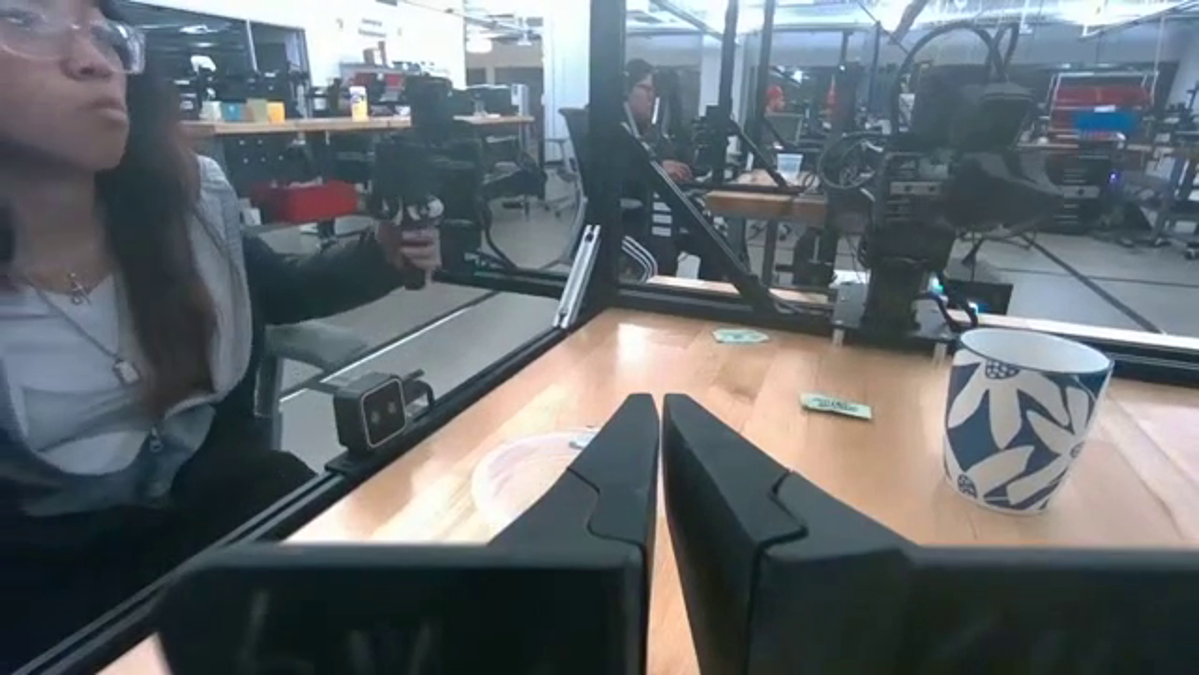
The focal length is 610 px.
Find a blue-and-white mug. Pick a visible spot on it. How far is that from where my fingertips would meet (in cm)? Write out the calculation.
Where the fingertips would meet: pixel (657, 440), depth ≈ 10.9 cm
Blue-and-white mug: pixel (1031, 377), depth ≈ 36.3 cm
Ahead = object depth - fingertip depth = 36.3 - 10.9 = 25.4 cm
Right of the fingertips ≈ 25.2 cm
Down from the fingertips ≈ 0.6 cm
Straight-line distance = √(ahead² + right² + down²) = √(25.4² + 25.2² + 0.6²) = 35.8 cm
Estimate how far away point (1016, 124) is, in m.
0.502
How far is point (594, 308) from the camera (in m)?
0.814
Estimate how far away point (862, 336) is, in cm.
70.9
